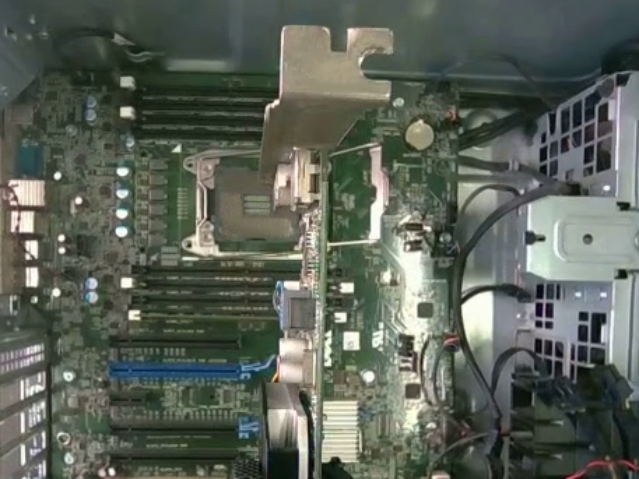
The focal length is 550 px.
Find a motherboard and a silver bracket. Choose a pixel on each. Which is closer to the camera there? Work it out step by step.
Motherboard: at (171, 261), depth: about 38.2 cm
Silver bracket: at (583, 238), depth: about 31.0 cm
Depths: 31.0 < 38.2
Closer: silver bracket
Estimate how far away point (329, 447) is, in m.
0.386
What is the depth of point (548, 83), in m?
0.381
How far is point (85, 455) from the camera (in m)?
0.386
